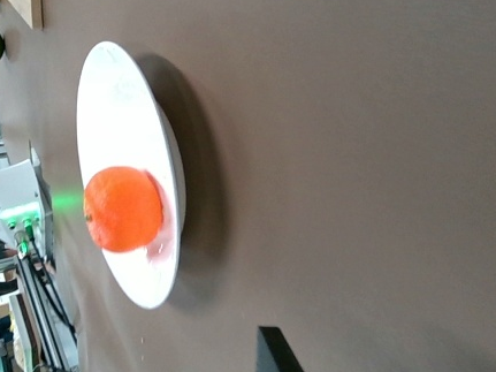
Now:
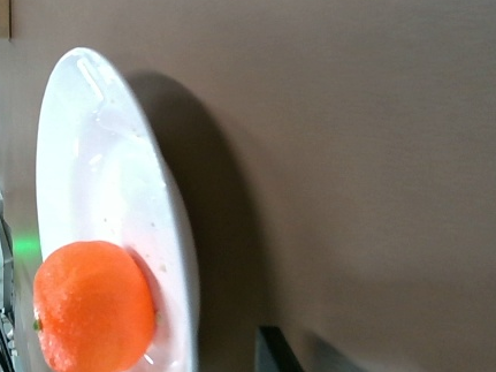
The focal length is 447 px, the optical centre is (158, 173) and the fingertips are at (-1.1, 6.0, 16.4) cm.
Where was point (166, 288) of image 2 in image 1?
[167, 190]
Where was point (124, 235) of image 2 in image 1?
[140, 163]
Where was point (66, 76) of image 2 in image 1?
[96, 60]
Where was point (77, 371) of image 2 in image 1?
[113, 244]
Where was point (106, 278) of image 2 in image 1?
[129, 185]
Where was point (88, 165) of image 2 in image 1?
[112, 119]
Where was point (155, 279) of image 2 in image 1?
[161, 187]
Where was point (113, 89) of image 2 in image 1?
[127, 65]
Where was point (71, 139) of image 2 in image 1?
[101, 103]
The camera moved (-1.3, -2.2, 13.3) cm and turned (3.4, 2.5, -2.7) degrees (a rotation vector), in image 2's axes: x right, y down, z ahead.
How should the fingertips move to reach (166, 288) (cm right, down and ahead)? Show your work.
Same point in image 1: (167, 190)
Lens distortion: small
Without the rotation = (167, 190) rotated by (-3.4, -2.5, 2.7) degrees = (146, 217)
Shift in y = 217 - 288 = -71 px
Pixels from centre = 217 - 173 = 44 px
Depth = (focal length * move down - pixels from centre * move ahead) / shift = (447 * (-2.2) - 44 * 13.3) / (-71) = (-983.4 - 585.2) / (-71) = -1568.6 / (-71) = 22.1 cm
Right of the camera = (x - centre x) * depth / focal length = (166 - 158) * 22.1 / 447 = 0.4 cm
Down from the camera = (y - centre y) * depth / focal length = (288 - 173) * 22.1 / 447 = 5.7 cm
From the fingertips = (right, down, depth) - fingertips = (0.4, 5.7, 22.1) - (-1.1, 6.0, 16.4) = (1.5, -0.3, 5.7) cm
Between the fingers? no
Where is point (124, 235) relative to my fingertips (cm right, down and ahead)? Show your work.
Same point in image 1: (140, 163)
Lens distortion: small
Without the rotation = (140, 163) rotated by (-3.4, -2.5, 2.7) degrees = (120, 188)
Shift in y = 188 - 235 = -47 px
Pixels from centre = 188 - 173 = 15 px
Depth = (focal length * move down - pixels from centre * move ahead) / shift = (447 * (-2.2) - 15 * 13.3) / (-47) = (-983.4 - 199.5) / (-47) = -1182.9 / (-47) = 25.2 cm
Right of the camera = (x - centre x) * depth / focal length = (124 - 158) * 25.2 / 447 = -1.9 cm
Down from the camera = (y - centre y) * depth / focal length = (235 - 173) * 25.2 / 447 = 3.5 cm
From the fingertips = (right, down, depth) - fingertips = (-1.9, 3.5, 25.2) - (-1.1, 6.0, 16.4) = (-0.8, -2.5, 8.8) cm
Between the fingers? no
